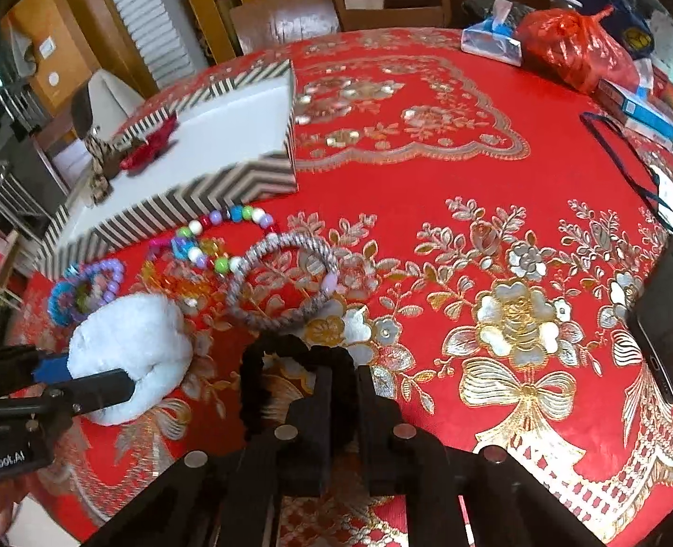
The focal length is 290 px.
- camera range to pixel [445, 147]: 206 mm
- pixel [230, 156] camera depth: 242 mm
- pixel [358, 397] z-depth: 94 mm
